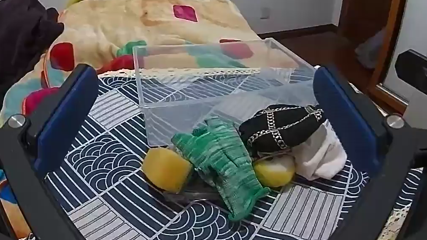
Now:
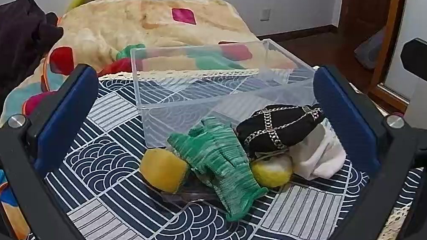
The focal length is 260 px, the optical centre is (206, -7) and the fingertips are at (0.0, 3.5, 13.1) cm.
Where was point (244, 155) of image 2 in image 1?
[246, 154]
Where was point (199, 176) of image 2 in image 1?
[202, 176]
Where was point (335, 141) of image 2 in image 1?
[336, 142]
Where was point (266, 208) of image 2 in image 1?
[268, 207]
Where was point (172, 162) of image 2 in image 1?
[175, 161]
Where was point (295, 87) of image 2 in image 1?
[296, 86]
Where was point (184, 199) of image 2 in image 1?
[186, 198]
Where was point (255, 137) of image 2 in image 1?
[258, 137]
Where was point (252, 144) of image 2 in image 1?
[255, 143]
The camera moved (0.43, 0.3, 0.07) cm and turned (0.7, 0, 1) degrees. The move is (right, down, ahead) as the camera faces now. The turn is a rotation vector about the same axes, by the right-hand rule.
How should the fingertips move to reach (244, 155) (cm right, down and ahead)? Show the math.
Same point in image 1: (246, 154)
Lens distortion: too large to triangulate
Estimated depth: about 22.2 cm
Right of the camera: about 3.8 cm
Down from the camera: about 16.2 cm
From the fingertips = (right, down, depth) - fingertips = (3.8, 16.2, 22.2) - (0.0, 3.5, 13.1) = (3.8, 12.7, 9.1) cm
Between the fingers? no
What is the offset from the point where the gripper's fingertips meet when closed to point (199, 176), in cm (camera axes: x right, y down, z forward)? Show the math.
Same point in image 1: (202, 176)
Lens distortion: too large to triangulate
Estimated depth: about 19.2 cm
Right of the camera: about -0.6 cm
Down from the camera: about 16.6 cm
From the fingertips = (right, down, depth) - fingertips = (-0.6, 16.6, 19.2) - (0.0, 3.5, 13.1) = (-0.6, 13.1, 6.1) cm
Between the fingers? no
